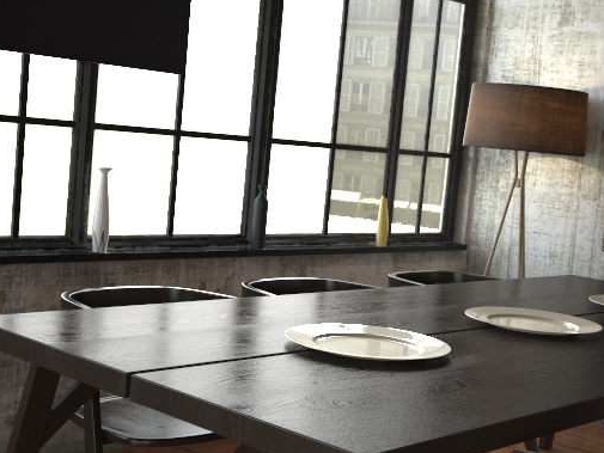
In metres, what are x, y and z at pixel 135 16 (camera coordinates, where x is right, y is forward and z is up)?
(-0.79, 5.11, 1.00)

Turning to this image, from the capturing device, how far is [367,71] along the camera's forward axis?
21.3ft

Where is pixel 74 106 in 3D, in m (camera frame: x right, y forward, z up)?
(-1.06, 5.03, 0.56)

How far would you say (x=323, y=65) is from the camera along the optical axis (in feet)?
20.3

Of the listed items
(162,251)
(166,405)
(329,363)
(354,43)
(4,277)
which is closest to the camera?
(166,405)

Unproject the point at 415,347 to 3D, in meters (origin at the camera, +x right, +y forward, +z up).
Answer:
(0.37, 3.40, -0.39)

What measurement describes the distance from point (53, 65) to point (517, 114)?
2705 millimetres

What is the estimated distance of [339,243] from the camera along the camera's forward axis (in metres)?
6.44

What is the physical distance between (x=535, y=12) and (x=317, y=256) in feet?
7.41

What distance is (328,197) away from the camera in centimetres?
636

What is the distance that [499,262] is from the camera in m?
7.13

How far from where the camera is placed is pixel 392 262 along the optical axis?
22.1ft

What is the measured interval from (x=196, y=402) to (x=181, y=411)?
65 mm

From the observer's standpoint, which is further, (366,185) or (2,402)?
(366,185)

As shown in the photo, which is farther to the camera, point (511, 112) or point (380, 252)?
point (380, 252)

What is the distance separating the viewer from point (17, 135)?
4.83 meters

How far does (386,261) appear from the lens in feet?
22.0

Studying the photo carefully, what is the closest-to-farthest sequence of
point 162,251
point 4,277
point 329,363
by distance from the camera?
point 329,363 < point 4,277 < point 162,251

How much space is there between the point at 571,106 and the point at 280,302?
2.88m

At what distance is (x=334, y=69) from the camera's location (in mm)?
6269

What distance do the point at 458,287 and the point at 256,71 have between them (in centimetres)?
172

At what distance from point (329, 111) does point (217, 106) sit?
881 mm

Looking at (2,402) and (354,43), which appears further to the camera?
(354,43)
